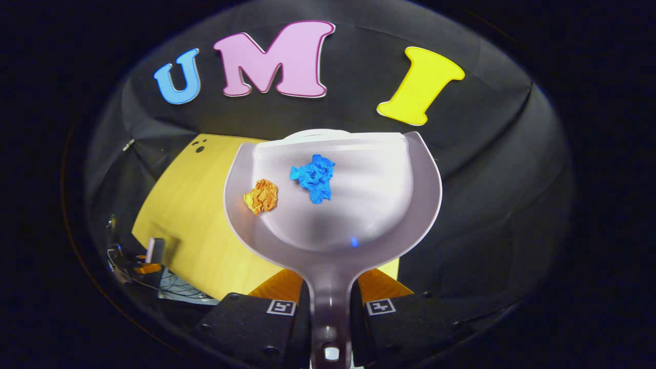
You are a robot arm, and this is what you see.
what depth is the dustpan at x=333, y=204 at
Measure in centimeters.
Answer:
16.0 centimeters
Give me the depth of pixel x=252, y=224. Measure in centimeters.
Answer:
13.6 centimeters
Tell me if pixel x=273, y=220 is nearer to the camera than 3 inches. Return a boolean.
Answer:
false
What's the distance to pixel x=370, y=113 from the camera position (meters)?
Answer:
0.379 meters
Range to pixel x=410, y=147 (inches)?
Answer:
6.4 inches
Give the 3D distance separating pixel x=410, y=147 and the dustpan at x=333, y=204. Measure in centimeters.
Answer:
11.2 centimeters
